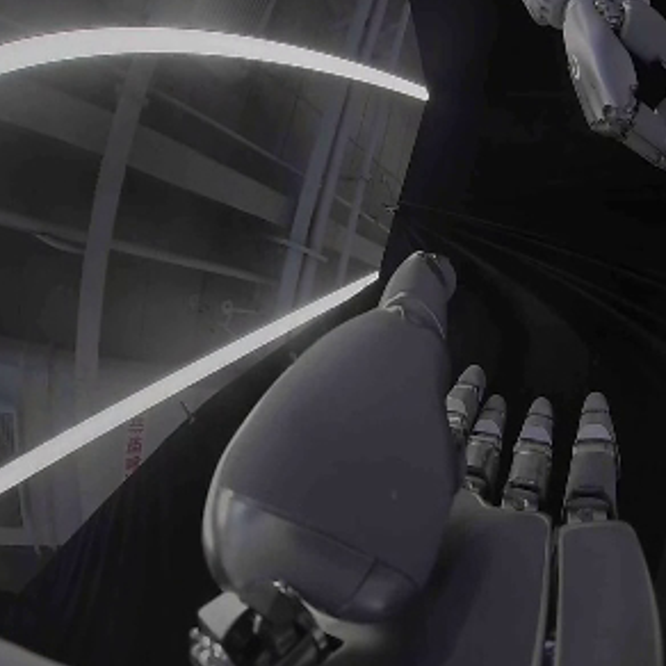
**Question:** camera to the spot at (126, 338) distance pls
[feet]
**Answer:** I'd say 6.9 ft.

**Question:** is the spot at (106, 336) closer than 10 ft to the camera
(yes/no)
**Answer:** Yes

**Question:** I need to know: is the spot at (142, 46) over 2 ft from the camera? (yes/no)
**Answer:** Yes

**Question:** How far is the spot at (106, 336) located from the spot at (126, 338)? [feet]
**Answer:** Roughly 0.5 ft.

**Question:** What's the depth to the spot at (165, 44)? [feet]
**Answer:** Depth: 3.1 ft.

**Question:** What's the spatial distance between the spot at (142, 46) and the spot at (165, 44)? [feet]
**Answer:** Close to 0.3 ft.

